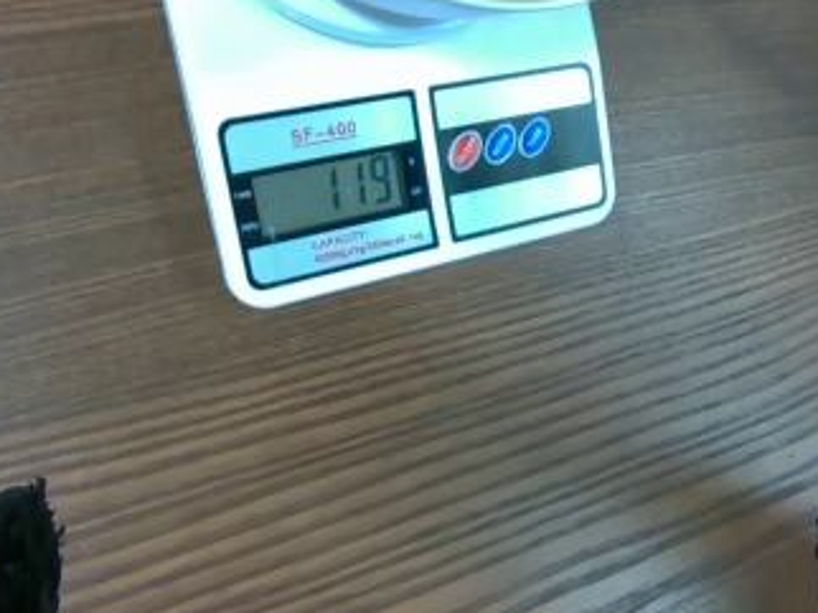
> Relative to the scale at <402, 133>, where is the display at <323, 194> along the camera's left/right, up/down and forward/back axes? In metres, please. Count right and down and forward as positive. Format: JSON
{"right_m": -0.025, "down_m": 0.021, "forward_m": -0.009}
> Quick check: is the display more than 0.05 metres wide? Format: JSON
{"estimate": false}
